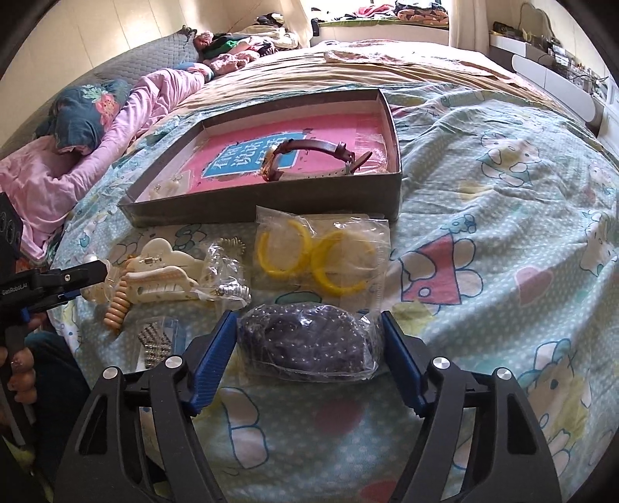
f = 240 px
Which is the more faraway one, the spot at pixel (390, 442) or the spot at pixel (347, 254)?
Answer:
spot at pixel (347, 254)
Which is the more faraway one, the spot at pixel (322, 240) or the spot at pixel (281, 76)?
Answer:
spot at pixel (281, 76)
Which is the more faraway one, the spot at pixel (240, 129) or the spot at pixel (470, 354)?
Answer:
spot at pixel (240, 129)
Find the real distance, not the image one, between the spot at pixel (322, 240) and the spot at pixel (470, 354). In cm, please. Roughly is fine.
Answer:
11
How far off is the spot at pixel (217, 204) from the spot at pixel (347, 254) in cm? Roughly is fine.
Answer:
11
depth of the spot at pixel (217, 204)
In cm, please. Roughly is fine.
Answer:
18
